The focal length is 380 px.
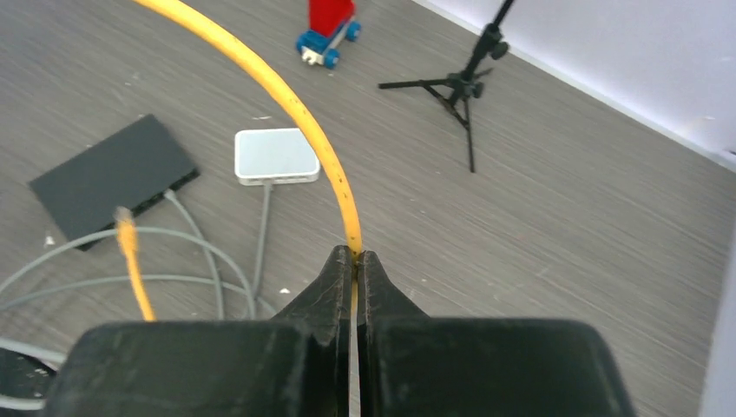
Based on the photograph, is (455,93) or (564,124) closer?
(455,93)

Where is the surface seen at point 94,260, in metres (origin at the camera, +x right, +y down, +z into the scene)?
(-0.313, 0.054, 0.431)

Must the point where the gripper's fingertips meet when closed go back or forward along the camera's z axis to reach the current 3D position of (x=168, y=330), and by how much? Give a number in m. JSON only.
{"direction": "back", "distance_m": 0.115}

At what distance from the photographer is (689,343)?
0.486 m

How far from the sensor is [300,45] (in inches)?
21.41

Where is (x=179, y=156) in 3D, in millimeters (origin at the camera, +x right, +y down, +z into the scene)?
(-227, -69, 461)

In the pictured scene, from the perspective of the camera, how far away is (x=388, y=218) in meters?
0.493

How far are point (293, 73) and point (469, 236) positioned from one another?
1.124ft

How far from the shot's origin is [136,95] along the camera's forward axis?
0.508m

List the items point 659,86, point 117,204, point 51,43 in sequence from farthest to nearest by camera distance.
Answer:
point 659,86
point 51,43
point 117,204

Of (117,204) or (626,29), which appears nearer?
(117,204)

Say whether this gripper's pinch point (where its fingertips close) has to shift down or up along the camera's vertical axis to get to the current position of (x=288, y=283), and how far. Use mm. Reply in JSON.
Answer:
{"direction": "down", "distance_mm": 66}

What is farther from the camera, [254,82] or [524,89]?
[524,89]

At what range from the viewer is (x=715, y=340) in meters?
0.492

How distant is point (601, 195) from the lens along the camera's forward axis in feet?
1.786

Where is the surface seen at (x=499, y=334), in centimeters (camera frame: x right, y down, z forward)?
(1.2, 1.1, 3.4)

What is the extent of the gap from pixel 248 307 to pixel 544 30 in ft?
1.953

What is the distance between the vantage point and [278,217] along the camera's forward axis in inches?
18.70

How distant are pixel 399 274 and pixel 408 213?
3.28 inches

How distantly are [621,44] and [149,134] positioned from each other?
2.196ft

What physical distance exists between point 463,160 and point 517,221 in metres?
0.112

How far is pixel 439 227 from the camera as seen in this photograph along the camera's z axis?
497mm

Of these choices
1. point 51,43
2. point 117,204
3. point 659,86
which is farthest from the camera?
point 659,86

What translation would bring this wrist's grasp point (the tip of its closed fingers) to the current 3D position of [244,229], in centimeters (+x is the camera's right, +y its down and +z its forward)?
(-14.5, 0.2, 31.5)

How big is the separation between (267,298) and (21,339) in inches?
10.18

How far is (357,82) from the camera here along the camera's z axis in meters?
0.558

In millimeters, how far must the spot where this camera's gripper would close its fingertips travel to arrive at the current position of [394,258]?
331
